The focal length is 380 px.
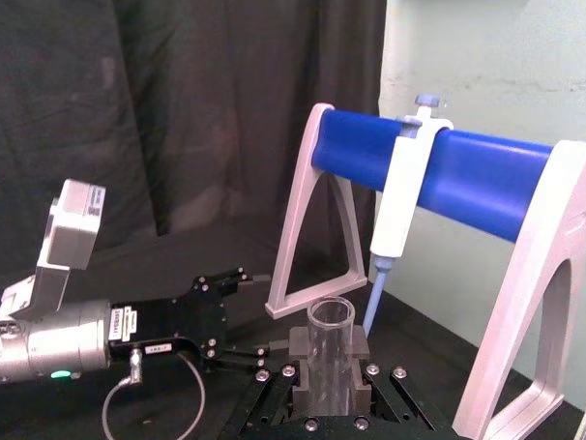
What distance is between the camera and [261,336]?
49.0cm

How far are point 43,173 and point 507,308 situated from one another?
66.7cm

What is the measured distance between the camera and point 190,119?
2.363 ft

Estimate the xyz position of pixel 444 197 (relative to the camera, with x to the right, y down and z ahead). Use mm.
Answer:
(125, -18, 312)

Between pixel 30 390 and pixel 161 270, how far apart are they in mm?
264

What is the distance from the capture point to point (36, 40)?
0.54 m

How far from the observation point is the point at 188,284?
1.991 feet

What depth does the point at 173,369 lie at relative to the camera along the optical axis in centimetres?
43.2

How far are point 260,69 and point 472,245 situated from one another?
1.799ft

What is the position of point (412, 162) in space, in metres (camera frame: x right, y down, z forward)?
(0.098, -0.047, 0.309)

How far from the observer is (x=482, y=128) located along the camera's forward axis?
68.9 centimetres

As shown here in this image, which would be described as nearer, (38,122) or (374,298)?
(374,298)

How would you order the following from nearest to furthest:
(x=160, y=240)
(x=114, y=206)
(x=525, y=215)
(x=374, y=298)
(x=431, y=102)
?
(x=525, y=215) → (x=431, y=102) → (x=374, y=298) → (x=114, y=206) → (x=160, y=240)

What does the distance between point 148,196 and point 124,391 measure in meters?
0.41

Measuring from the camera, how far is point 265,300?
1.832 feet

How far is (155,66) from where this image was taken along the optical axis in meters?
0.65

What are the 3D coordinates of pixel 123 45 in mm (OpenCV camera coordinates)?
(-274, -282, 611)

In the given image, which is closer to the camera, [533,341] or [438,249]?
[533,341]

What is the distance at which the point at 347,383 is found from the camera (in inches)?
5.56

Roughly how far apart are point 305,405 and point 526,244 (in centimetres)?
19.6

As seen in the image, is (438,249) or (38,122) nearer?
(38,122)

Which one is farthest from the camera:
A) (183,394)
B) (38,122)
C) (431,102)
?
(38,122)

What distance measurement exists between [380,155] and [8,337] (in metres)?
0.34
